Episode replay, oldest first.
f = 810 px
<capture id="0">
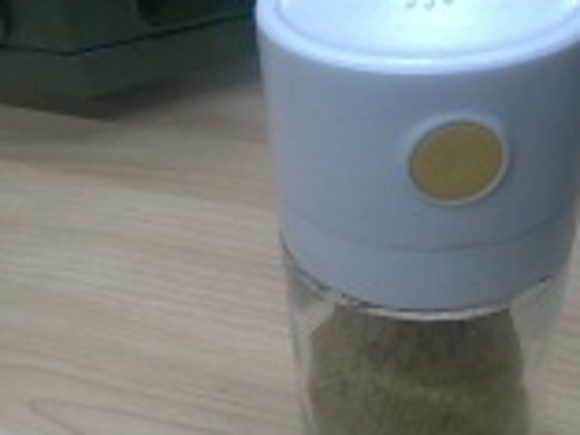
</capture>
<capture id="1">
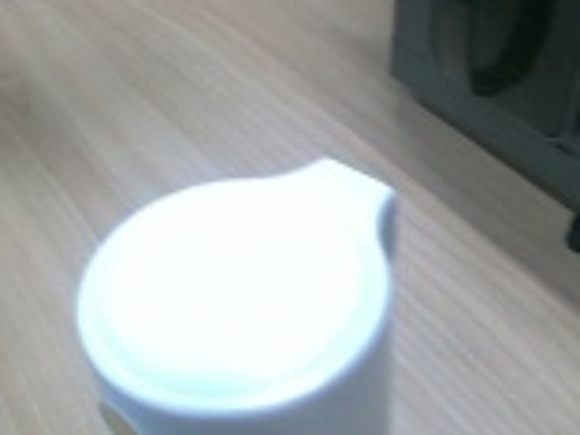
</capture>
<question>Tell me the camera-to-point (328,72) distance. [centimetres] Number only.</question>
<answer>48.1</answer>
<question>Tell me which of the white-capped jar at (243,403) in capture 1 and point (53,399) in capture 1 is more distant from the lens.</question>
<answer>point (53,399) in capture 1</answer>
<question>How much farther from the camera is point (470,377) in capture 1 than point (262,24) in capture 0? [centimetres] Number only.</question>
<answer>16.4</answer>
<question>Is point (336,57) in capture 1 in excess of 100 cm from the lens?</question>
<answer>No</answer>
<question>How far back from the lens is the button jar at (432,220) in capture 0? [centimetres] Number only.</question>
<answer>14.3</answer>
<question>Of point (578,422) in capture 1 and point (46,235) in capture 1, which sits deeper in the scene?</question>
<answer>point (46,235) in capture 1</answer>
